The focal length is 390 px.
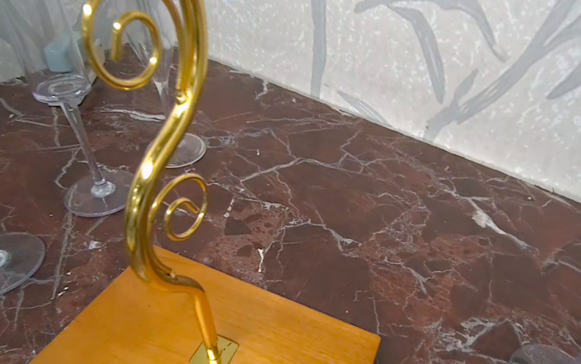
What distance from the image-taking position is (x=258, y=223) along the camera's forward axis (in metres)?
0.412

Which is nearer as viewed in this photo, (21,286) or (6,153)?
(21,286)

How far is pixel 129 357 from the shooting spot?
285mm

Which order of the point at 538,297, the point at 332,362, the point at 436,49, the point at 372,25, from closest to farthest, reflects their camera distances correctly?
the point at 332,362 → the point at 538,297 → the point at 436,49 → the point at 372,25

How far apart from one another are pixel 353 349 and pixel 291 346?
0.045 metres

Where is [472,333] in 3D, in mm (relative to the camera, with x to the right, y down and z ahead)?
(154, 120, 306)

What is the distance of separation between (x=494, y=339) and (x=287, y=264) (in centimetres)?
19.2

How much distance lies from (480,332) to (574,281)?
0.410 ft

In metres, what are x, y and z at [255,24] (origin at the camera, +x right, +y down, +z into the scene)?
(-0.053, -0.244, 0.683)

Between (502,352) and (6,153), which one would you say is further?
(6,153)

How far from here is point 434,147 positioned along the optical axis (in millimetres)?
518

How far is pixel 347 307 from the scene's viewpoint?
0.331m

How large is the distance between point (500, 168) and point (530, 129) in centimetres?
6.7

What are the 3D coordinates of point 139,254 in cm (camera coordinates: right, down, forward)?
(-6.7, 3.2, 18.9)

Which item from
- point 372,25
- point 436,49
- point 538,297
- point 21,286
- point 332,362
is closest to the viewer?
point 332,362

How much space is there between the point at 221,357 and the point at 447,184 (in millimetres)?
318

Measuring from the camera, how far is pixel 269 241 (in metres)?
0.392

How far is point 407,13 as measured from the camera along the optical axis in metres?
0.511

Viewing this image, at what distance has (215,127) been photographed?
55.5 cm

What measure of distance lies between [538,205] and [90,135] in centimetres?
55.9

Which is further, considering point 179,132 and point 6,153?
point 6,153

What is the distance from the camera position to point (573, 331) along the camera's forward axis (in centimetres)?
30.2

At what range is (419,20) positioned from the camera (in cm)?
50.5
